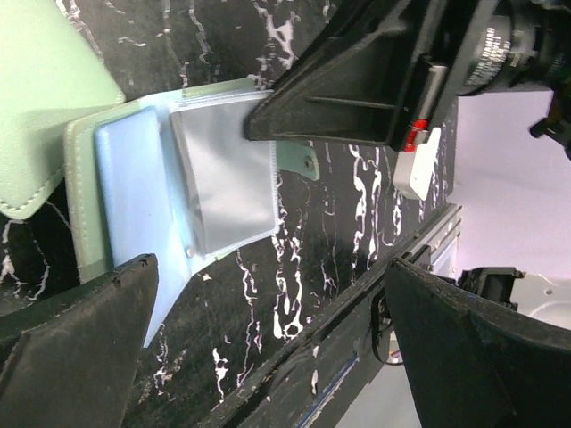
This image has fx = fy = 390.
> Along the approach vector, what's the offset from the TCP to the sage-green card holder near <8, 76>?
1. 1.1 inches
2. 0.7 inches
1
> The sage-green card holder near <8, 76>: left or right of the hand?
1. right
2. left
2
